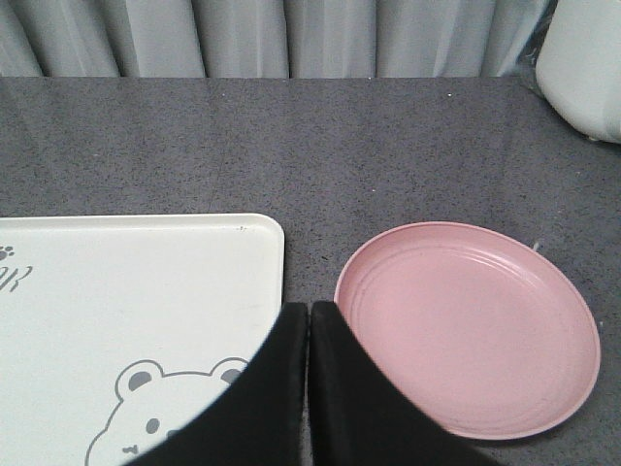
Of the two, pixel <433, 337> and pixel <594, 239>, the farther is pixel <594, 239>.
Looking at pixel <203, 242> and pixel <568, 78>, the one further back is pixel <568, 78>.
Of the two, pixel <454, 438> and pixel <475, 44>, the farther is pixel <475, 44>.
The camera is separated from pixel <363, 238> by 0.470 meters.
